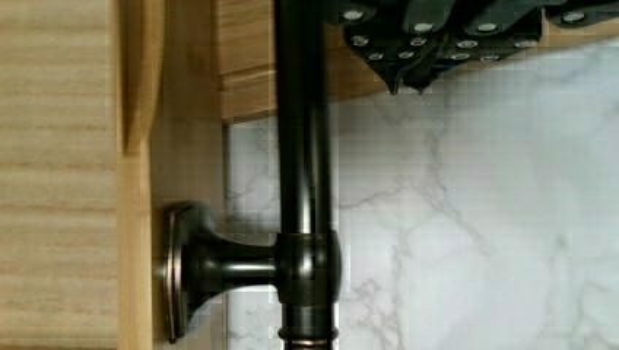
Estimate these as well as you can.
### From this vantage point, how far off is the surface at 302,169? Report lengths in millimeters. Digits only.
179

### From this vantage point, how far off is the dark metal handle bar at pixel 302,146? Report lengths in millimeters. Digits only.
179

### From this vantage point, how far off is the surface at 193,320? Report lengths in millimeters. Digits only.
171

